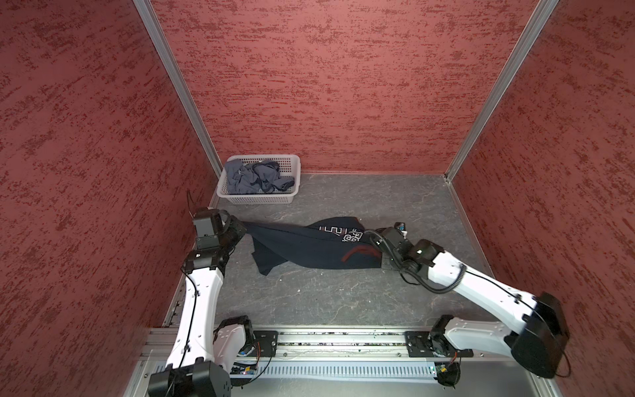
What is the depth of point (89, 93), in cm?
57.2
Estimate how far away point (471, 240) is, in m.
1.031
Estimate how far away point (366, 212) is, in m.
1.094
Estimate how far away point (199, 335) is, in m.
0.417
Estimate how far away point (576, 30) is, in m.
0.653
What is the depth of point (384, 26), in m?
0.764
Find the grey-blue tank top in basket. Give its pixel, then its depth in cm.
(241, 176), 110.8 cm
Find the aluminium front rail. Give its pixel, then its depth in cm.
(304, 345), 76.4 cm
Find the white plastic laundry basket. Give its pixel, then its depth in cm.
(289, 165), 120.4 cm
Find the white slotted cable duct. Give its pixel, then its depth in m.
(265, 370), 0.709 m
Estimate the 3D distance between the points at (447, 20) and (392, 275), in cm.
87.9
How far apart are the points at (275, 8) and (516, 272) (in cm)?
118.4
